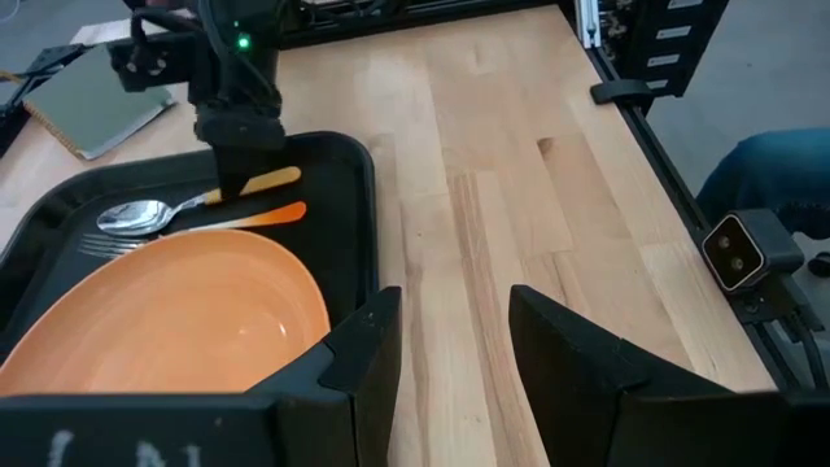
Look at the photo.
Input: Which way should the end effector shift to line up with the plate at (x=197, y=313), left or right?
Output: Left
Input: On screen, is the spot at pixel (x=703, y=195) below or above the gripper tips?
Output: Above
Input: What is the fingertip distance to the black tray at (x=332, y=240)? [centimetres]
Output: 27.3 cm
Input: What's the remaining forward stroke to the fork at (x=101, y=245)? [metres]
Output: 0.277 m
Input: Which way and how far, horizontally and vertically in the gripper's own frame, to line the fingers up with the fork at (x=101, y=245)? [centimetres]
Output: Left by 31.7 cm, down by 9.0 cm
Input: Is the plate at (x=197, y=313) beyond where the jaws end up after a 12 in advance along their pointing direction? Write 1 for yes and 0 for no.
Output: 0
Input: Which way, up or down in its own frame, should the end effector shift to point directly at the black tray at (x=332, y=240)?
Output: Down
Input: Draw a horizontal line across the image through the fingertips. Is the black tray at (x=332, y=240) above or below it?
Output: Above
